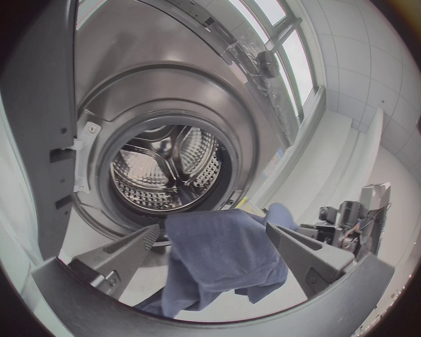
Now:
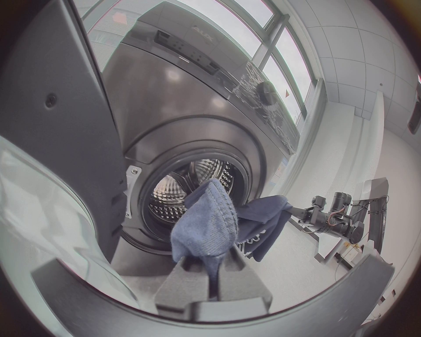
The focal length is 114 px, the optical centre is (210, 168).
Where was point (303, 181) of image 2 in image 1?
[291, 184]
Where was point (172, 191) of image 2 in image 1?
[153, 176]
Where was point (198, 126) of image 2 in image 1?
[180, 80]
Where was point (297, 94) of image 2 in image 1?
[297, 96]
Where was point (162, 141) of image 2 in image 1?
[131, 92]
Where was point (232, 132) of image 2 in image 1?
[223, 99]
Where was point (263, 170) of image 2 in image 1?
[255, 157]
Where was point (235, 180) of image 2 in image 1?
[222, 166]
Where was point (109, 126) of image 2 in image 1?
moved
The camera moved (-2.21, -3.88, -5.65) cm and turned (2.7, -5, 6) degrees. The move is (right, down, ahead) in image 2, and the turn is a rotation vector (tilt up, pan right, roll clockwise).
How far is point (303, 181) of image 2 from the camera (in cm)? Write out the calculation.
Same point in image 1: (291, 184)
Lens distortion: too large to triangulate
Depth by eye ≈ 187.9 cm
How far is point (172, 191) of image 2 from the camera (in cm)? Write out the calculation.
Same point in image 1: (153, 176)
Lens distortion: small
With the camera's turn undone = (153, 176) rotated by (-2.7, 5, -6) degrees = (166, 186)
Shift in x = 166 − 172 = -6 px, too small to triangulate
Depth by eye ≈ 56.5 cm
